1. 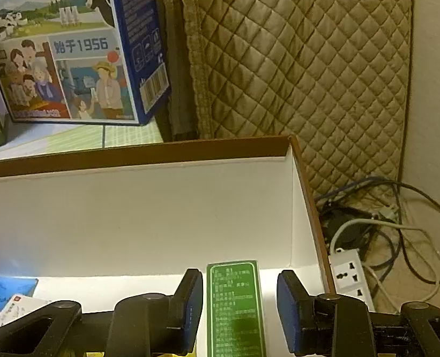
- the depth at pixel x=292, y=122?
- 25.3 inches
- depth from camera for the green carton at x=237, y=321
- 7.9 inches
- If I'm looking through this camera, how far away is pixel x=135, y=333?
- 3.1 inches
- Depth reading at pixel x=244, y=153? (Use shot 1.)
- 9.0 inches
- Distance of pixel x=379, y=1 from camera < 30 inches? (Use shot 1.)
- yes
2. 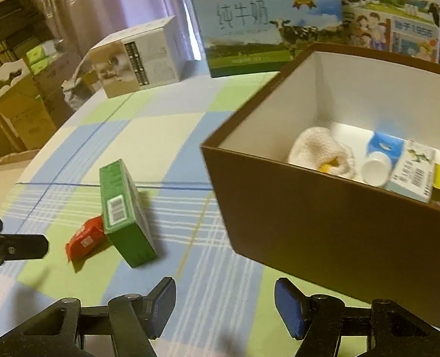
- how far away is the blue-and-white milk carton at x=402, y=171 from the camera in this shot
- 8.7 inches
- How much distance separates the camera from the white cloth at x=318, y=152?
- 10.0 inches
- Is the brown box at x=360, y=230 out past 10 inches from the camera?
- no
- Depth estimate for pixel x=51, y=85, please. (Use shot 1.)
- 18.4 inches
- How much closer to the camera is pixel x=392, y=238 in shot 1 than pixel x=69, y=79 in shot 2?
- 15.4 inches
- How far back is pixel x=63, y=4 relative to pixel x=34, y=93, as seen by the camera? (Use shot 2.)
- 15.9 inches
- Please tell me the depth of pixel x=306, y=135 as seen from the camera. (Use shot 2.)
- 10.0 inches
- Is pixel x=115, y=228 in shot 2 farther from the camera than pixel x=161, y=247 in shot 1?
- no
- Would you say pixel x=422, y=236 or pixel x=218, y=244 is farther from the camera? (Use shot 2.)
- pixel x=218, y=244
